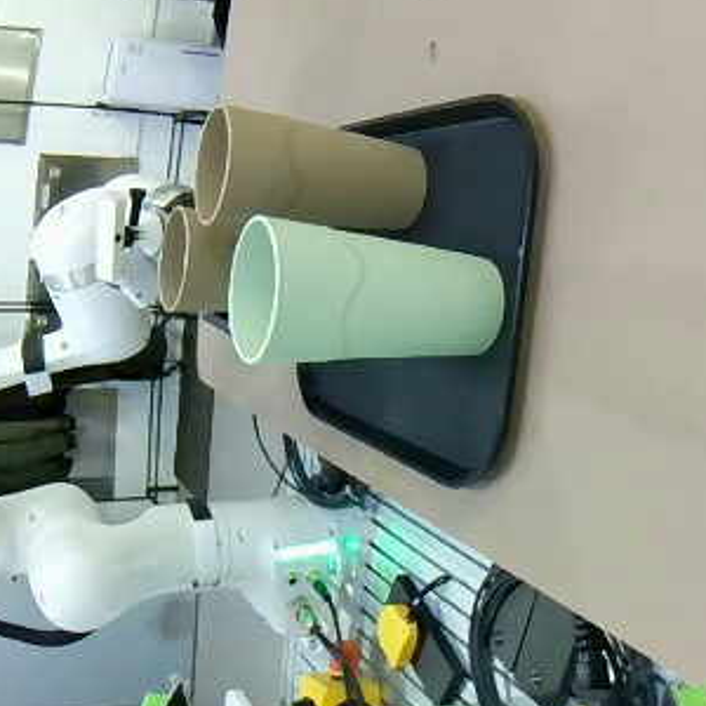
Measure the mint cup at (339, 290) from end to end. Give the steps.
True span ≈ 17.3 cm
Endpoints: (229, 290), (502, 290)
Span in the image = 502 - 229 = 273 px
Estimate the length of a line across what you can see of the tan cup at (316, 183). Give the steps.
True span ≈ 17.1 cm
Endpoints: (198, 161), (423, 204)
Span in the image = √((423 - 198)² + (204 - 161)²) = 229 px
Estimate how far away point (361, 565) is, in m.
1.03
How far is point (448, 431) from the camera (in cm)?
59.9
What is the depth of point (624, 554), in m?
0.45
